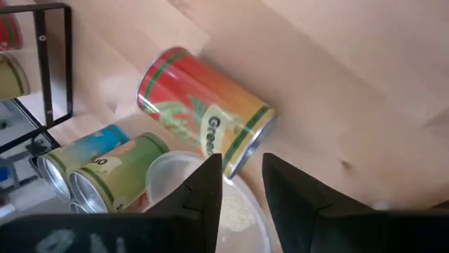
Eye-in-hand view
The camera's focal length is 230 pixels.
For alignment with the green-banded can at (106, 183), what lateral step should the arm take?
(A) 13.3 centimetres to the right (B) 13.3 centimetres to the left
B

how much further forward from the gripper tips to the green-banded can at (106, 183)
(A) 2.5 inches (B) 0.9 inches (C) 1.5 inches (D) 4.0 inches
D

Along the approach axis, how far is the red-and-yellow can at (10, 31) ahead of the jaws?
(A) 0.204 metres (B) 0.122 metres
A

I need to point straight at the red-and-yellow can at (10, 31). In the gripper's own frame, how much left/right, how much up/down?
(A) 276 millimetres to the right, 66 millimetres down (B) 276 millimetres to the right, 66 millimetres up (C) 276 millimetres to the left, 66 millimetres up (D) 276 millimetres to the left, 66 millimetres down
C

